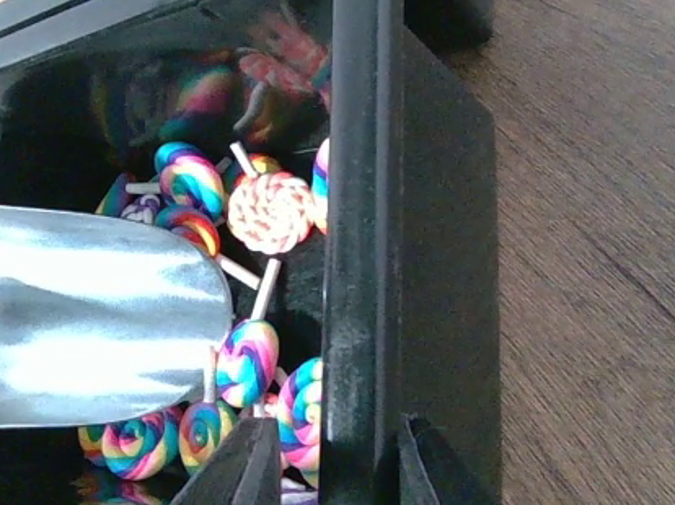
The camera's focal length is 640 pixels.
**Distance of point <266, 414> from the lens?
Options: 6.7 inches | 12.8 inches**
6.7 inches

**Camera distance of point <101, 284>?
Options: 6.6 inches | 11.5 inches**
6.6 inches

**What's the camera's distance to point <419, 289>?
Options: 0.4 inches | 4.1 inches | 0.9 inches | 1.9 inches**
4.1 inches

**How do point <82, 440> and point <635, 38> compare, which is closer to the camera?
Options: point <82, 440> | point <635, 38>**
point <635, 38>

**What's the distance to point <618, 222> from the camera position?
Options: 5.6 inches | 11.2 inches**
5.6 inches

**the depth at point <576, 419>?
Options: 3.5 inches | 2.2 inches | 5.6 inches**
5.6 inches

